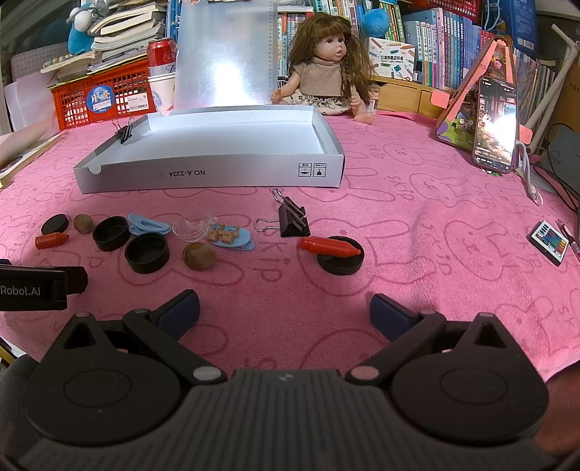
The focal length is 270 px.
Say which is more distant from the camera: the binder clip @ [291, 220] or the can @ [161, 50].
The can.

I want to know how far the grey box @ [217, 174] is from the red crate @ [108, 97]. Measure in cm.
57.2 cm.

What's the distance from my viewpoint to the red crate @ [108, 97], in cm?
53.1 cm.

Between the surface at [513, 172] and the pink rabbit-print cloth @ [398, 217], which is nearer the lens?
The pink rabbit-print cloth @ [398, 217].

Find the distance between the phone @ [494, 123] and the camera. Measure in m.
0.328 m.

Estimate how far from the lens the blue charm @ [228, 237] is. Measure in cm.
18.4 cm.

